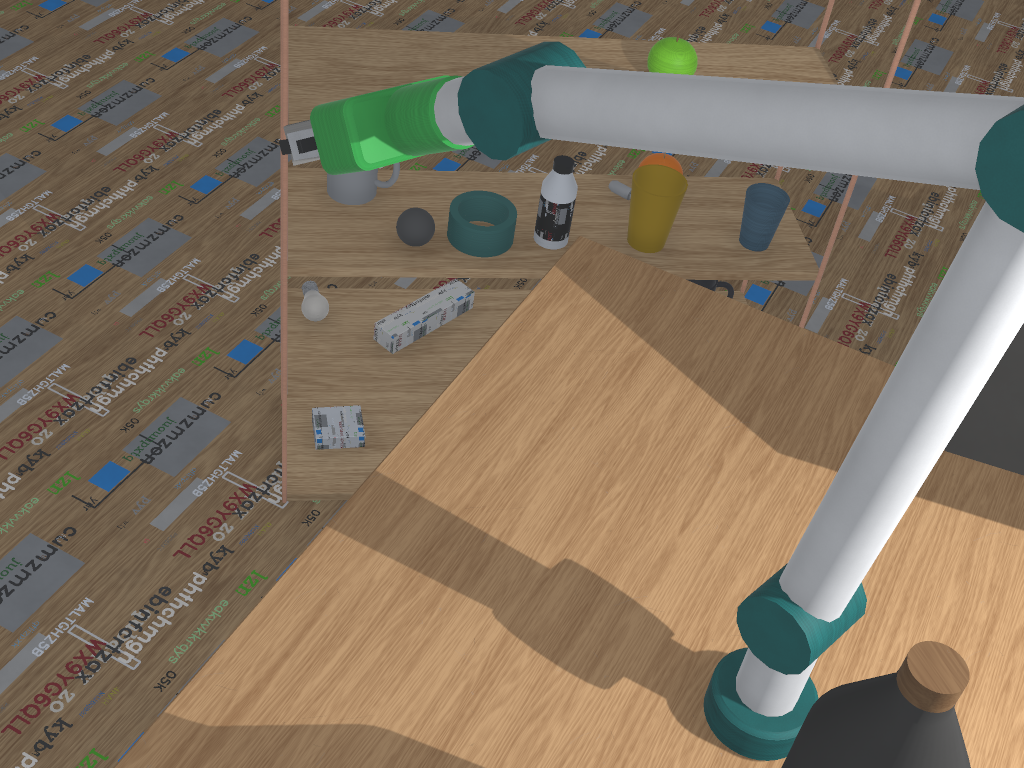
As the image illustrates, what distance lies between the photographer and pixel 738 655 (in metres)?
0.965

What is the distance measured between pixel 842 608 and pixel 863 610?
0.040m

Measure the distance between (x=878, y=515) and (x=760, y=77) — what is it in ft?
4.253

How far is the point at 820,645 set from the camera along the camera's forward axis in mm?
852

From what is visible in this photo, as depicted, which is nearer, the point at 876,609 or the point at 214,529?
the point at 876,609

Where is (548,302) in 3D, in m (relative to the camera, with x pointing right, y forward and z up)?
(0.035, 1.283, 0.079)

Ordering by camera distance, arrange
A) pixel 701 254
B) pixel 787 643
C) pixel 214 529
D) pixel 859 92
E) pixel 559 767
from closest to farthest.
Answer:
1. pixel 859 92
2. pixel 787 643
3. pixel 559 767
4. pixel 701 254
5. pixel 214 529

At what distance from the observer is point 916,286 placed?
287.6cm

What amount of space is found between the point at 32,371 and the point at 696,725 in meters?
1.752

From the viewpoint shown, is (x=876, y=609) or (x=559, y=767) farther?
(x=876, y=609)

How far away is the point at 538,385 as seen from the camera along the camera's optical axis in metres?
1.197

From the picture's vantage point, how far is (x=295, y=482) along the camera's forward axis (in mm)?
2242

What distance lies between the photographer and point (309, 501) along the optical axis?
2237 millimetres

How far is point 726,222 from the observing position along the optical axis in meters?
2.094

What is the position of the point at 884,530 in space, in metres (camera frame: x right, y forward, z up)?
(0.220, 0.785, -0.086)

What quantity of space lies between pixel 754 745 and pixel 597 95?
18.20 inches

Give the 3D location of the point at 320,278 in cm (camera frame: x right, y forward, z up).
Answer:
(-38.3, 265.9, 21.1)

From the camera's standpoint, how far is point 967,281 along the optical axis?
25.80 inches

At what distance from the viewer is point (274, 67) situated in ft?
10.518

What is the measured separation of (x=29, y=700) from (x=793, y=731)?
1341 mm

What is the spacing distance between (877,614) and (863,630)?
0.022m

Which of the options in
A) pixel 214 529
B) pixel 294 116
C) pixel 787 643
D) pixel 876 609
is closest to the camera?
pixel 787 643

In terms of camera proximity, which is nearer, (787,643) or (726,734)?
(787,643)
